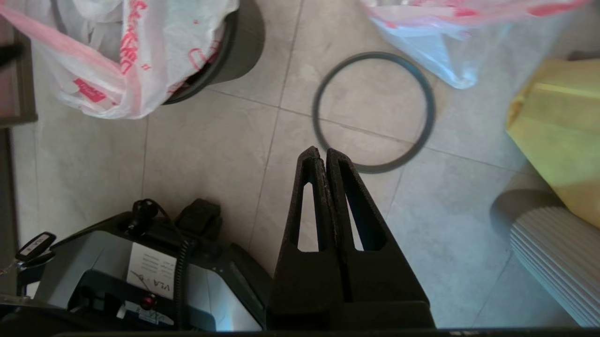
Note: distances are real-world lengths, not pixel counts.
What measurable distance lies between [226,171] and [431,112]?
0.48m

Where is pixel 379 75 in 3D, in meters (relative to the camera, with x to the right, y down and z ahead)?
(0.164, -0.196, 0.619)

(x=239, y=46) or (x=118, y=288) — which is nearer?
(x=239, y=46)

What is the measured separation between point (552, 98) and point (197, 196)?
764 millimetres

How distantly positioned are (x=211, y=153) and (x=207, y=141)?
0.100ft

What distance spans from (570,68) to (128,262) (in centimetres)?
82.0

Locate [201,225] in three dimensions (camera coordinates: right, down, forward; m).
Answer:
(-0.214, 0.121, 0.646)

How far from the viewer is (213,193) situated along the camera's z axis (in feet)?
2.49

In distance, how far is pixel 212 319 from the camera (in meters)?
0.54

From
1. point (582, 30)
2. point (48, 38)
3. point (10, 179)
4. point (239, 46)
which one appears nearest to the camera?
point (48, 38)

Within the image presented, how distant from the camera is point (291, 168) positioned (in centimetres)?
70.8

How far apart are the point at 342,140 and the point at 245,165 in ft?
0.79

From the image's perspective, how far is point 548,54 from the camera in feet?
1.84

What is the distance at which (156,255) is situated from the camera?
518 mm

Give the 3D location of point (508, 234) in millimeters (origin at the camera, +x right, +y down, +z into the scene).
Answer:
(422, 131, 603)

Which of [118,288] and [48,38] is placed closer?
[48,38]

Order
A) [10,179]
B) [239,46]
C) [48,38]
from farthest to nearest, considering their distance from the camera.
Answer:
[10,179] → [239,46] → [48,38]

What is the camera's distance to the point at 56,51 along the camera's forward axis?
35.3 cm

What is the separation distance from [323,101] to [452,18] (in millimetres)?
300

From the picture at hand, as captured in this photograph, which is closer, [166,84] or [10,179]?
[166,84]

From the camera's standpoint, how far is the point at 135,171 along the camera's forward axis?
76.9cm

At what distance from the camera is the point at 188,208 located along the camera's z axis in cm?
67.1

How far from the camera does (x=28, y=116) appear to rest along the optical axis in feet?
2.43
